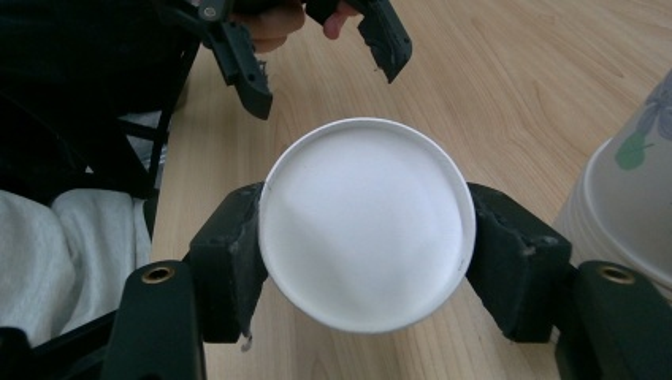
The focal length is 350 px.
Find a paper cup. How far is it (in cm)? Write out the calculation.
Location: (366, 220)
Edge pixels: (260, 225), (474, 225)
Apparent span = 474 − 260 = 214 px
Physical span ≈ 5.2 cm
Depth = focal length × physical span ÷ apparent span = 350 × 5.2 ÷ 214 = 8.5 cm
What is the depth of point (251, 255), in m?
0.080
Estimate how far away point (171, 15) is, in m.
0.158
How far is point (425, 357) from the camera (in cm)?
19.2
